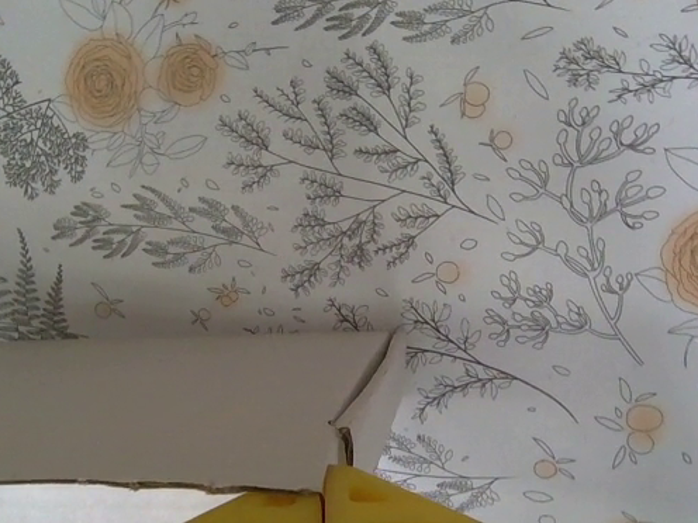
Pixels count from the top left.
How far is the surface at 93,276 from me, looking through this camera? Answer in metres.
0.253

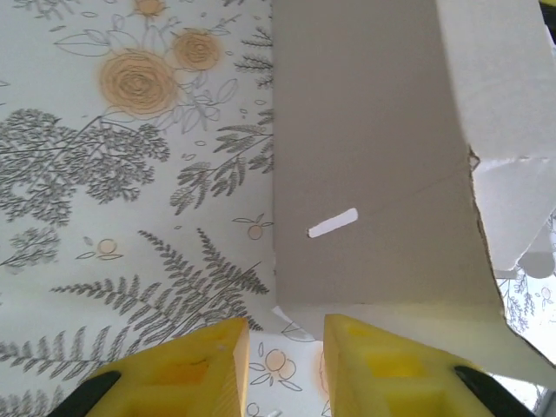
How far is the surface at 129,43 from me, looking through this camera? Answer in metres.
0.190

